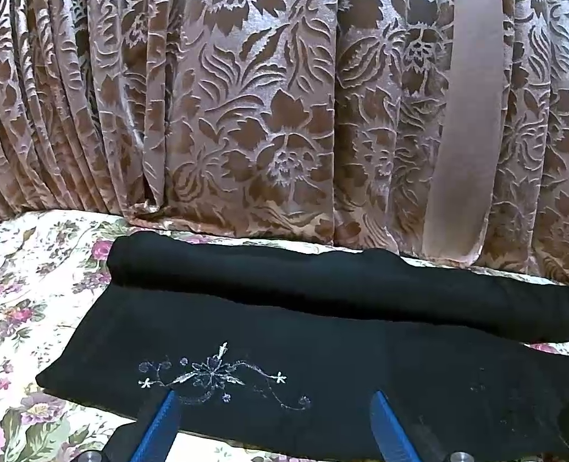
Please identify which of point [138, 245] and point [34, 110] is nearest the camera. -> point [138, 245]
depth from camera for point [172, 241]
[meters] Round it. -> 0.42m
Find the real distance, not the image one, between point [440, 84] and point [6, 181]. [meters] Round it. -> 0.83m
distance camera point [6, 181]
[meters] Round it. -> 0.53m
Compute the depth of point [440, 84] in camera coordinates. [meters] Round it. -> 0.47m
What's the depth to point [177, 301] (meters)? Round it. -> 0.37m
